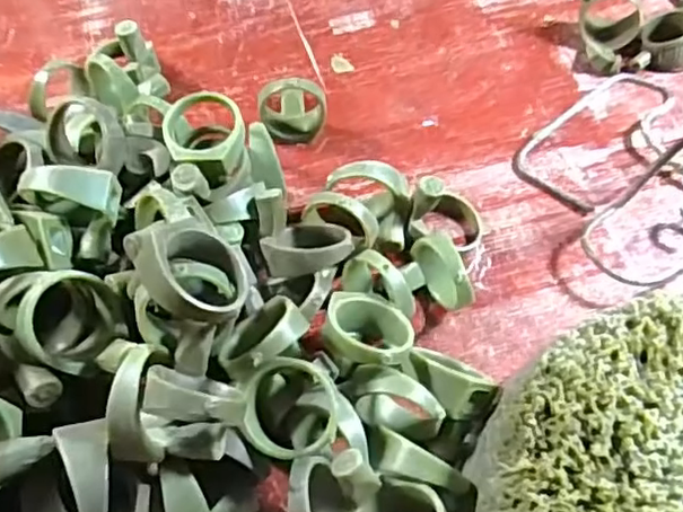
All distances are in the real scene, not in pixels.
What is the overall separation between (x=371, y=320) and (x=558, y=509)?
7.3cm

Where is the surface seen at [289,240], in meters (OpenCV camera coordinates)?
(-0.016, -0.005, 0.217)

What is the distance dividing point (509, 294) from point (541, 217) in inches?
1.38

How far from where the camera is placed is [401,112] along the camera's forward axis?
0.270 meters

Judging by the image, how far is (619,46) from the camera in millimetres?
290

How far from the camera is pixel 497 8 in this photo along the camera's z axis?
12.09 inches

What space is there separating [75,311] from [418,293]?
102 millimetres

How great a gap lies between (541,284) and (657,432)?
7.9 cm

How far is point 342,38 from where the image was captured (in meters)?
0.291

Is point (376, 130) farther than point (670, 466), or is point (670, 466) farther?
point (376, 130)

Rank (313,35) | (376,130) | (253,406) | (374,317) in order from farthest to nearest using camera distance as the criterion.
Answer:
(313,35), (376,130), (374,317), (253,406)

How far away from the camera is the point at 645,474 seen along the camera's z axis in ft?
0.497

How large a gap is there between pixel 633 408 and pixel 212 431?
95 mm

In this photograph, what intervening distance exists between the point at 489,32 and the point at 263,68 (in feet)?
0.315

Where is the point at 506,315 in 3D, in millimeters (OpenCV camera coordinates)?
(52, 19, 223)

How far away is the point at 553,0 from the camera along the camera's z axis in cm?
31.1

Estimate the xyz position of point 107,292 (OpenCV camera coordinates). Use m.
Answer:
(-0.059, 0.009, 0.180)

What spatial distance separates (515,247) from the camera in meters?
0.238

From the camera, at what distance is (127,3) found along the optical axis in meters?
0.295

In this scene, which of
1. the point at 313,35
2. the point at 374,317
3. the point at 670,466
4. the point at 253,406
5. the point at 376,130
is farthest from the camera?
the point at 313,35

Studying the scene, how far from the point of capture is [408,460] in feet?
0.568

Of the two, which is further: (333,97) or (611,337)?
(333,97)

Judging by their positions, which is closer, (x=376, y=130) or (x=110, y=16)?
(x=376, y=130)
